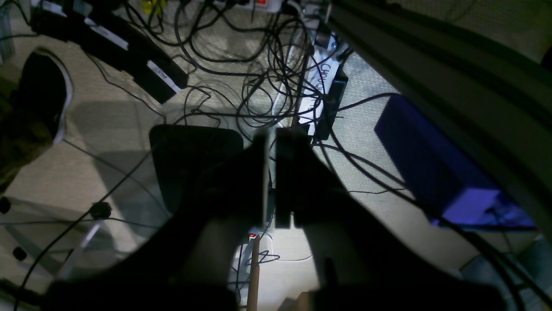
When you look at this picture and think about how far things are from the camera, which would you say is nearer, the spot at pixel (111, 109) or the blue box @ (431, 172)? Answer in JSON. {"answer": "blue box @ (431, 172)"}
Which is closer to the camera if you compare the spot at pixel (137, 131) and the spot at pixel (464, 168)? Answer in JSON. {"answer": "spot at pixel (464, 168)"}
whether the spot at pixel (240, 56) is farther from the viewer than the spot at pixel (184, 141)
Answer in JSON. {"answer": false}
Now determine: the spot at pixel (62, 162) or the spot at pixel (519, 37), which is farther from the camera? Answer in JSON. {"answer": "spot at pixel (62, 162)"}
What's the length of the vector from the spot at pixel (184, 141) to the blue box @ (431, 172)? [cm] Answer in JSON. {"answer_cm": 61.3}
